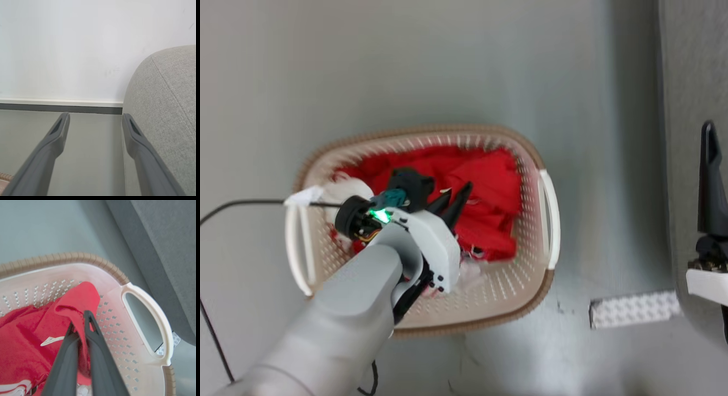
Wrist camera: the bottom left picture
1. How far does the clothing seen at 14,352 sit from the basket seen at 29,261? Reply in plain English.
approx 139 millimeters
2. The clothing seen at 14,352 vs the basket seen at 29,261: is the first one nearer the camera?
Nope
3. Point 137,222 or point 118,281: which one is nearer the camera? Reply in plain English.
I'd say point 118,281.
